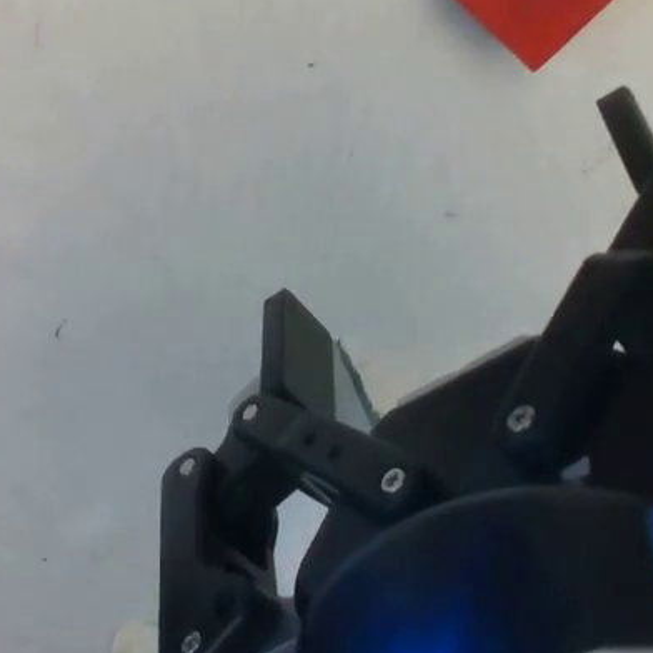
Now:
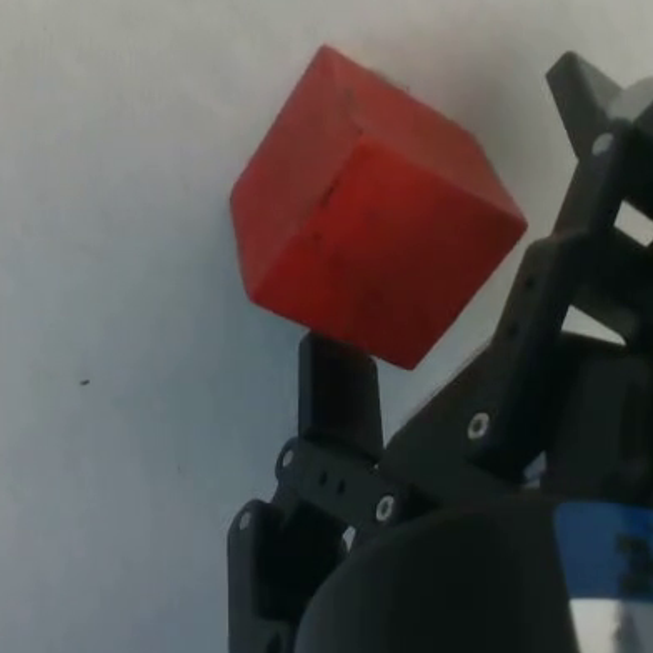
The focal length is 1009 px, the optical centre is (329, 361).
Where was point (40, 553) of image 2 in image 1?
[243, 196]
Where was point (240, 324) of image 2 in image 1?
[422, 46]
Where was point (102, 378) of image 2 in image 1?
[323, 66]
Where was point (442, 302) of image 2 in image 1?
[565, 24]
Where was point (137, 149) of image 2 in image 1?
out of view
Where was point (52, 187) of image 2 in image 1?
out of view
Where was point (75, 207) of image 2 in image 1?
out of view
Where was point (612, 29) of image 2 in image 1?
out of view
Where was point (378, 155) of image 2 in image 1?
out of view
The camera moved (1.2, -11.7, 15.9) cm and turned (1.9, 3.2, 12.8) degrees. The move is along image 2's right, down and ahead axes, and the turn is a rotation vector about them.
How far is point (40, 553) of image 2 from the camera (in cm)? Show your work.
In image 1: (243, 196)
Lens distortion: small
Without the rotation = (243, 196) rotated by (-1.9, -3.2, -12.8) degrees = (156, 258)
Shift in y = 258 − 553 = -295 px
Pixels from centre = 258 − 361 = -103 px
Depth = (focal length × move down − pixels from centre × move ahead) ÷ shift = (1009 × (-11.7) − (-103) × 15.9) ÷ (-295) = (-11805.3 − (-1637.7)) ÷ (-295) = -10167.6 ÷ (-295) = 34.5 cm
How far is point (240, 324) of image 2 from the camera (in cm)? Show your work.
In image 1: (422, 46)
Lens distortion: small
Without the rotation = (422, 46) rotated by (-1.9, -3.2, -12.8) degrees = (298, 76)
Shift in y = 76 − 324 = -248 px
Pixels from centre = 76 − 361 = -285 px
Depth = (focal length × move down − pixels from centre × move ahead) ÷ shift = (1009 × (-11.7) − (-285) × 15.9) ÷ (-248) = (-11805.3 − (-4531.5)) ÷ (-248) = -7273.8 ÷ (-248) = 29.3 cm
